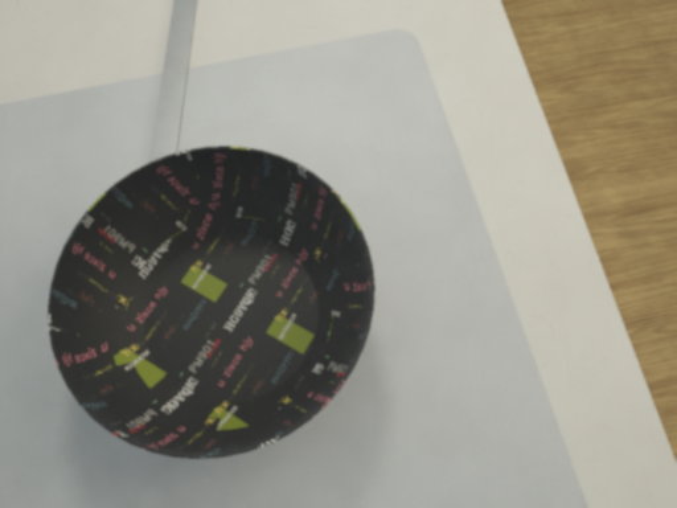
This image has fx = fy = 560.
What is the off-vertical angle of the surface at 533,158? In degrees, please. ~90 degrees.
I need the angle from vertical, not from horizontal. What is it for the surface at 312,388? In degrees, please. ~37 degrees.
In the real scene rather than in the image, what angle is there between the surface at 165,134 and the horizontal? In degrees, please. ~0 degrees.
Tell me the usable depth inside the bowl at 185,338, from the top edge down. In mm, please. ~54 mm.
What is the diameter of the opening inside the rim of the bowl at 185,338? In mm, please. ~160 mm.
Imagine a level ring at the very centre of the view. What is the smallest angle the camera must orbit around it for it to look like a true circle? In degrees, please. ~21 degrees.
